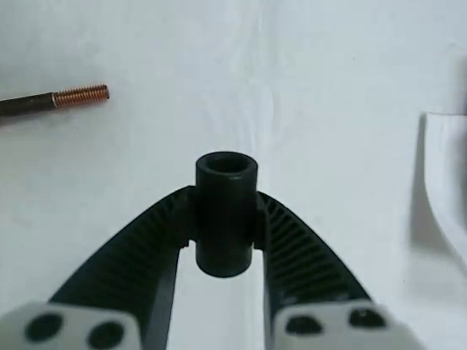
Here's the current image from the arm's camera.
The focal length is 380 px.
how wide is the black sleeve, more than 4 cm? Answer yes or no.
no
How far does the black sleeve lie from the point of view of this shot? Reply in plain English.
The camera sees the black sleeve at a depth of 11.4 cm.
How big is the black sleeve along its longest side? Reply in plain English.
The estimate for the length of the black sleeve is 4.2 cm.
